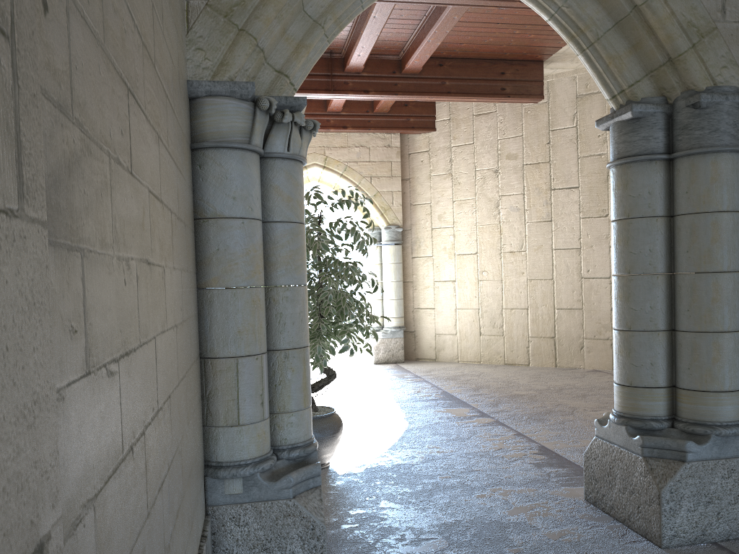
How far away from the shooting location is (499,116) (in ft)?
25.0

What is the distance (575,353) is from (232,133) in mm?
5945

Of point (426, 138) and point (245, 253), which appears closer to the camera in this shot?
point (245, 253)

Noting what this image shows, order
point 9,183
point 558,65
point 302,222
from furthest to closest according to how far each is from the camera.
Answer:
point 558,65 → point 302,222 → point 9,183

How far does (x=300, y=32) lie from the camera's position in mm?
2324

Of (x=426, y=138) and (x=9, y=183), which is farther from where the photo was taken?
(x=426, y=138)

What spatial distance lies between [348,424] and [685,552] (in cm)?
271

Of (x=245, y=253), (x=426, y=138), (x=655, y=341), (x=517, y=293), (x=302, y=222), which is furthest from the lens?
(x=426, y=138)

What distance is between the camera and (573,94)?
7119 mm

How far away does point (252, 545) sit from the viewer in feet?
7.11

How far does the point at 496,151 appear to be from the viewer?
7.66 meters

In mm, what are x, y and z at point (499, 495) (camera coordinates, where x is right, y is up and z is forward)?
(633, -920, 3108)

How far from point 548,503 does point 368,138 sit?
5.99 meters

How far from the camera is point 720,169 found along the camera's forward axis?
2.45 meters

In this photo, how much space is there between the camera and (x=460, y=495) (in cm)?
313

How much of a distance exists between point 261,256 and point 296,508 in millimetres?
875

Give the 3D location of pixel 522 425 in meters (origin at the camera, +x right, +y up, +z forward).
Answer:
(1.09, -0.85, 4.55)

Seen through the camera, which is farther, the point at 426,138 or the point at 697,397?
the point at 426,138

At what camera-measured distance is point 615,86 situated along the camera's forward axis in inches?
102

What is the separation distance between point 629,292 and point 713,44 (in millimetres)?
998

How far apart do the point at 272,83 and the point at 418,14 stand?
3.67m

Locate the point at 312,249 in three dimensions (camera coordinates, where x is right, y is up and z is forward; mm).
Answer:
(-302, 303, 3411)

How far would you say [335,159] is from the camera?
8.01 m
